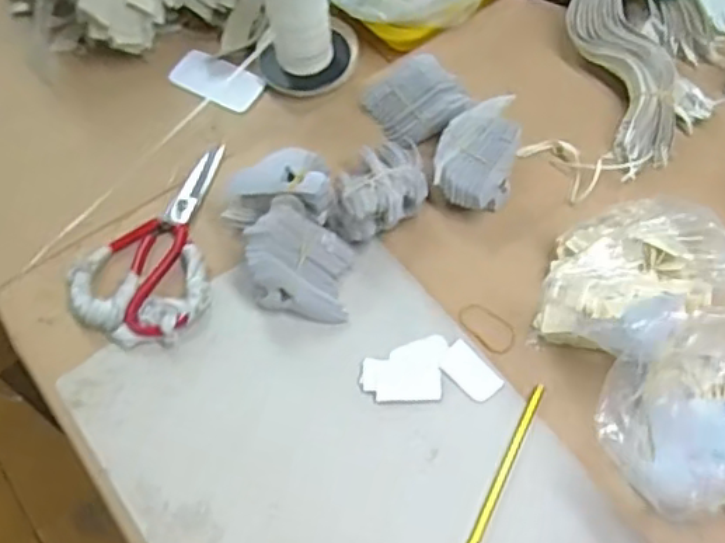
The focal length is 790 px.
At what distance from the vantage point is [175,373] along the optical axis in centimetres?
66.3

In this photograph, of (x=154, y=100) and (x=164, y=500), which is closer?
(x=164, y=500)

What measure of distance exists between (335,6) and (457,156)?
0.232 m

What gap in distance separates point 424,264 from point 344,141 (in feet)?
0.512

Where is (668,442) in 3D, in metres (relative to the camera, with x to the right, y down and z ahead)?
(0.230, 0.129, 0.588)

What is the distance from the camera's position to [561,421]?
0.627 meters

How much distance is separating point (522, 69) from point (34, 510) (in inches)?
43.09

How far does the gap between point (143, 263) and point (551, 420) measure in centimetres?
37.6

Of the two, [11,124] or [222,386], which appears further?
[11,124]

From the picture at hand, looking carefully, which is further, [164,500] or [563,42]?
[563,42]

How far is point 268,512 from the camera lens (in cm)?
60.7

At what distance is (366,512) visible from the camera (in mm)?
602

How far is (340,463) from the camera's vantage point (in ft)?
2.035

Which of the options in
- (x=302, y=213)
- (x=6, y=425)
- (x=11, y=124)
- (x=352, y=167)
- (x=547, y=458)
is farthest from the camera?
(x=6, y=425)

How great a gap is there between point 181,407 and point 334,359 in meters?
0.131

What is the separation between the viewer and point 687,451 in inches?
22.81

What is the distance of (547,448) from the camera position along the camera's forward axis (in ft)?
2.021

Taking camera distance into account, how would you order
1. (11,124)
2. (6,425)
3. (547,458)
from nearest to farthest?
(547,458), (11,124), (6,425)

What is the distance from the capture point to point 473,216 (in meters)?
0.738

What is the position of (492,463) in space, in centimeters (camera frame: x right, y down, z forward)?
(10.2, 15.0, 61.3)

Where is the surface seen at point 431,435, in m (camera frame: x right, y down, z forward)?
(0.055, 0.132, 0.630)

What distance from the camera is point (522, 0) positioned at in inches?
33.63

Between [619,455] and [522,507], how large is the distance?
0.085 m
